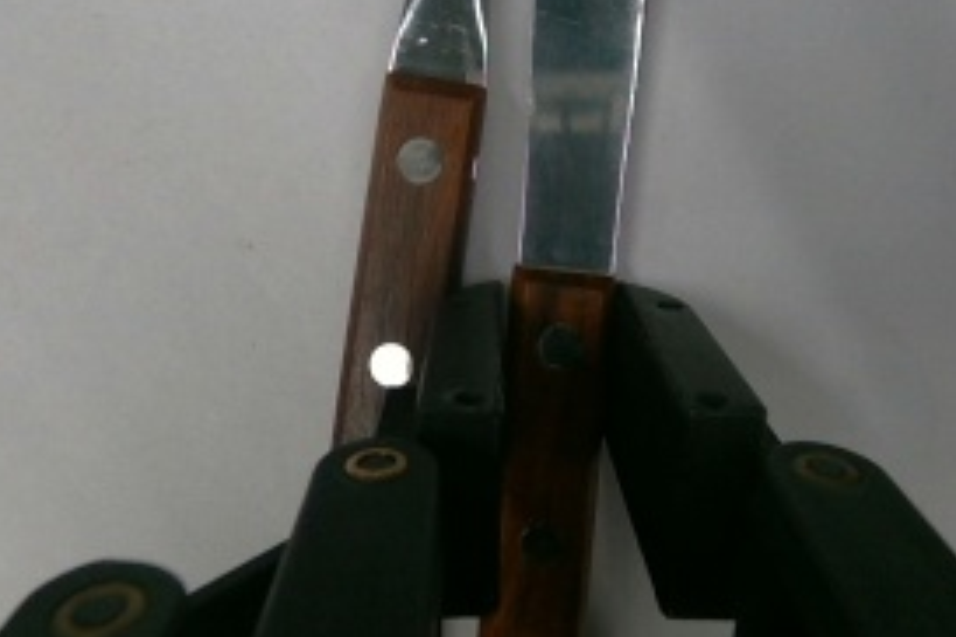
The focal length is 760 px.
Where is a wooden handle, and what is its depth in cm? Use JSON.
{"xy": [432, 120], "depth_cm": 9.4}
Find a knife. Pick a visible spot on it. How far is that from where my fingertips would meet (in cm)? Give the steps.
Where the fingertips would meet: pixel (539, 331), depth ≈ 11.2 cm
Knife: pixel (600, 85), depth ≈ 9.1 cm
Ahead = object depth - fingertip depth = 9.1 - 11.2 = -2.1 cm
Right of the fingertips ≈ 0.6 cm
Down from the fingertips ≈ -3.1 cm
Distance = √(ahead² + right² + down²) = √((-2.1)² + 0.6² + (-3.1)²) = 3.8 cm
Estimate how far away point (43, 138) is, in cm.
10.8
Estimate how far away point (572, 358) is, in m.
0.09
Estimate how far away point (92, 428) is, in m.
0.11
